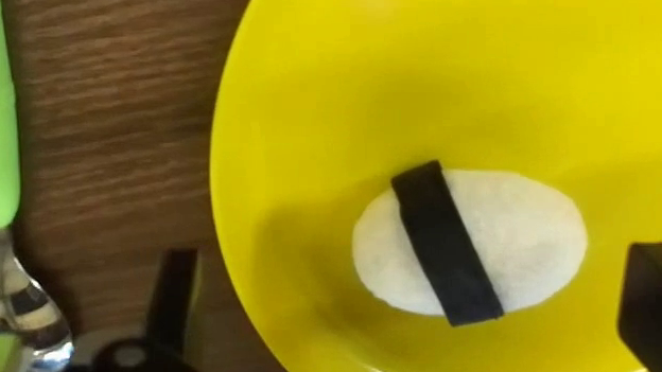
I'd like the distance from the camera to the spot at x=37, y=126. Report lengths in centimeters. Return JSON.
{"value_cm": 21.0}
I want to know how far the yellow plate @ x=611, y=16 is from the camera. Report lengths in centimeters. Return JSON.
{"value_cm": 21.1}
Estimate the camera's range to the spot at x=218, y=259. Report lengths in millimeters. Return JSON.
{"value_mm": 228}
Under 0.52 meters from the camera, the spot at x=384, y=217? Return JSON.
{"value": true}
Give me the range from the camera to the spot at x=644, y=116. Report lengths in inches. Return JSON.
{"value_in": 8.8}
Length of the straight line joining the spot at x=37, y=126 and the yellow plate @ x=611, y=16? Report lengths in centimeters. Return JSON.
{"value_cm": 15.8}
